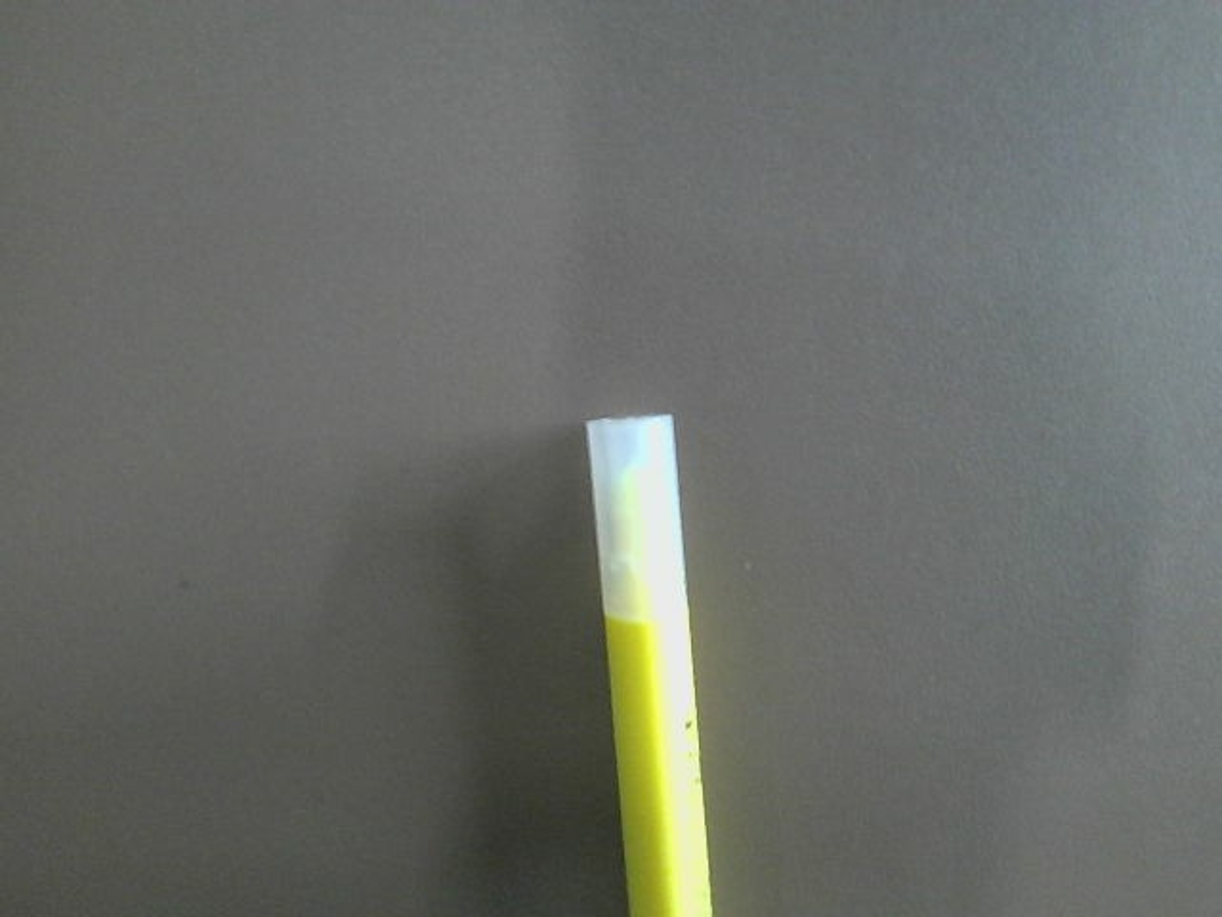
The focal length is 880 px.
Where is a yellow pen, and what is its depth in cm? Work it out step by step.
Location: (648, 728)
Opposite edges: (607, 672), (692, 664)
Span in pixels = √((692 - 607)² + (672 - 664)²) = 85 px
Actual span ≈ 1.6 cm
Depth = focal length × actual span / span in pixels = 880 × 1.6 / 85 = 16.6 cm
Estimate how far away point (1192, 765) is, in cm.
17.5
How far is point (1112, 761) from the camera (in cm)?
17.4
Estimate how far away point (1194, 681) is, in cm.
17.3
